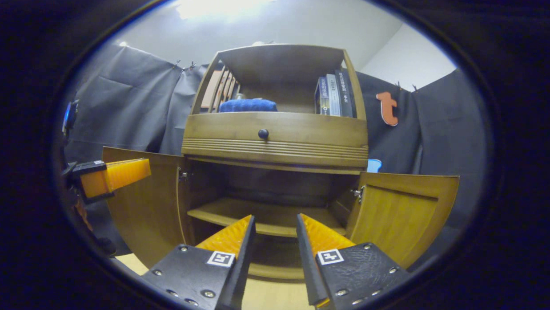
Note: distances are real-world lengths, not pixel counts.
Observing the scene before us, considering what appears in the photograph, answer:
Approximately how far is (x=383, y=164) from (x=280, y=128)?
0.725 meters

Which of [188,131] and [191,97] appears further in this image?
[191,97]

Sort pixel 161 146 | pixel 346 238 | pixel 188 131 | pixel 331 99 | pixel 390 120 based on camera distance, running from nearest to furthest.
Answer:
1. pixel 346 238
2. pixel 188 131
3. pixel 331 99
4. pixel 161 146
5. pixel 390 120

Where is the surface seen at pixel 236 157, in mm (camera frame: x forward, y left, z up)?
(202, 56, -4)

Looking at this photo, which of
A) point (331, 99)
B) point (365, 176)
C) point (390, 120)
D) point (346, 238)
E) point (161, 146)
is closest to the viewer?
point (346, 238)

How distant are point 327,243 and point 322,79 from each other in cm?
36.0

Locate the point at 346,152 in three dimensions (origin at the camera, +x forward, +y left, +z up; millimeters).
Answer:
(190, -104, 4)

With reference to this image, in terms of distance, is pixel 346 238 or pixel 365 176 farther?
pixel 365 176

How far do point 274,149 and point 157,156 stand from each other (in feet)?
0.588

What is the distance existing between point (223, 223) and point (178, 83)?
69.2 cm

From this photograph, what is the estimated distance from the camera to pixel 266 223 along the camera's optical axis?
252 mm

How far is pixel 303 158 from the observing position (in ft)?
0.636

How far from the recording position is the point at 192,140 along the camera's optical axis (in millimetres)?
214

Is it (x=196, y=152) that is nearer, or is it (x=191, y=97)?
(x=196, y=152)

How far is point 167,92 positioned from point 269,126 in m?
0.596

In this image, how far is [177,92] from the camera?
469 millimetres

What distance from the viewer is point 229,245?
78 millimetres

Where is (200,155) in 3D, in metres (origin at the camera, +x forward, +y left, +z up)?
(0.215, 0.125, -0.001)

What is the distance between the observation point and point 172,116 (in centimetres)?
45.4

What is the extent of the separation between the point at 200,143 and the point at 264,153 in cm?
11.0

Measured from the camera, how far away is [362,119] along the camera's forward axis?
19.8cm

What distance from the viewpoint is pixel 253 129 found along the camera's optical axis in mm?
206

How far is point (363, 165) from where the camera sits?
0.612ft
